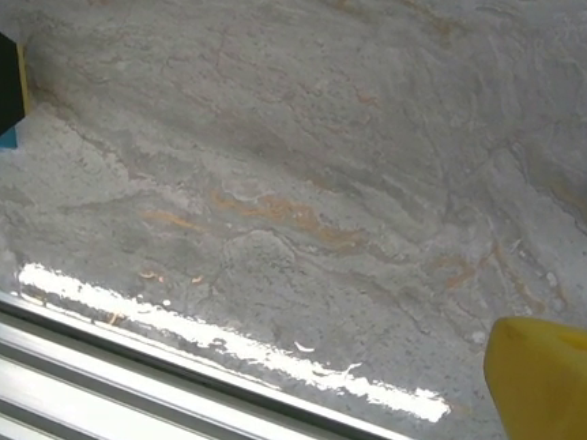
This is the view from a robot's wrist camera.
In the robot's wrist image, does the tool tip move up or down to aim at the aluminium rail seen at (123,393)?
=> Down
How far forward must the end effector still travel before its fingertips draw even with the aluminium rail seen at (123,393)?
=> 12.6cm
Which way to the aluminium rail seen at (123,393) from the tool tip, left or right?
=> Left
